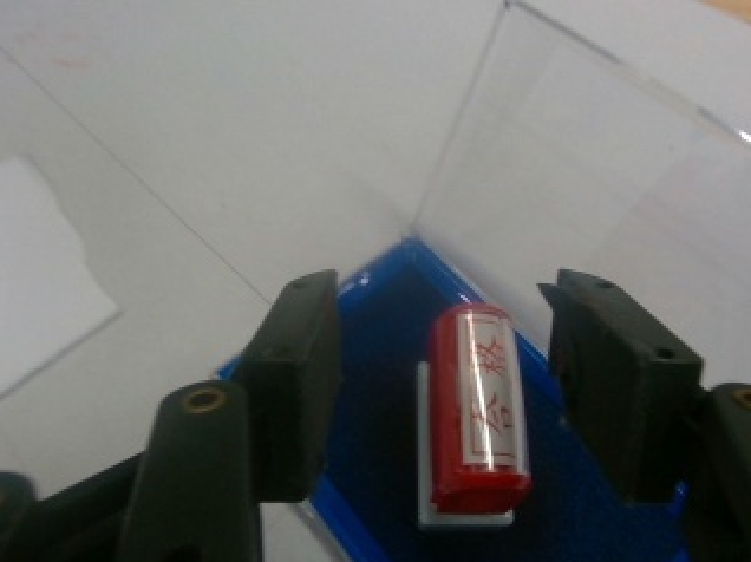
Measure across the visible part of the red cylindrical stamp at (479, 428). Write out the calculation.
Actual size ≈ 5.1 cm
Edges: (475, 305), (482, 512)
Size in the image = sqrt((482 - 475)^2 + (512 - 305)^2) = 207 px
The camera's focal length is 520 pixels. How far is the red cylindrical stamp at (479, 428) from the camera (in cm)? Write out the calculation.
Depth = focal length * actual size / size in the image = 520 * 5.1 / 207 = 12.8 cm
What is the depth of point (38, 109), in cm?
24.7
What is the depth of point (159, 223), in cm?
21.1
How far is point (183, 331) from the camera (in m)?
0.186
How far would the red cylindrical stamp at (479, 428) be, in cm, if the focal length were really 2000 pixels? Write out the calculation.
Depth = focal length * actual size / size in the image = 2000 * 5.1 / 207 = 49.3 cm
